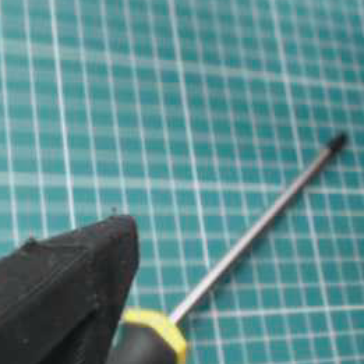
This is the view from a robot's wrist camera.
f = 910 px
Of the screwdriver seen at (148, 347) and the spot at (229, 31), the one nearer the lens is the screwdriver seen at (148, 347).
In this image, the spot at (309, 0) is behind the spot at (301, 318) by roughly 5.8 centimeters.
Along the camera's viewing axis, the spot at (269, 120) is 35.9 centimeters out.
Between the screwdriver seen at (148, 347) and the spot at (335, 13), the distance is 18.7 centimeters.
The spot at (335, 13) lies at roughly 39.5 centimeters from the camera.
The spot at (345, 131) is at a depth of 37.4 centimeters.
